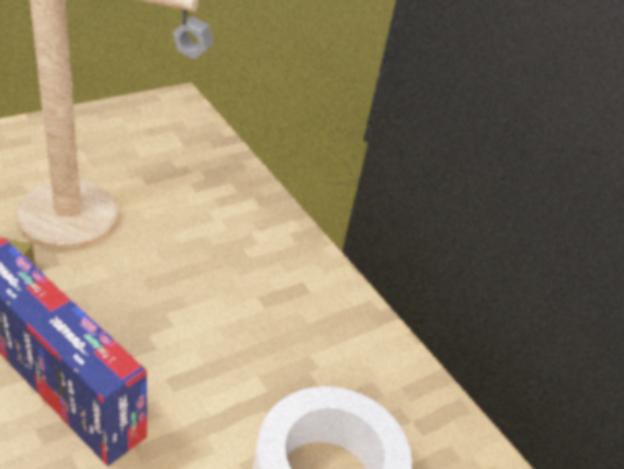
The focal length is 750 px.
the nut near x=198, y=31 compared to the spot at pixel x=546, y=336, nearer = nut near x=198, y=31
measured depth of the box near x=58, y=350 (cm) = 53
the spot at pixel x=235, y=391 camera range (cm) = 64
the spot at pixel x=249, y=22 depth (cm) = 260
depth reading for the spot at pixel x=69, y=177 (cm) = 72
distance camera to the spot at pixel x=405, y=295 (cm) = 133
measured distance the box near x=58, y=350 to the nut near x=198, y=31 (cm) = 26
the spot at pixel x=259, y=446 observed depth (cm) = 54
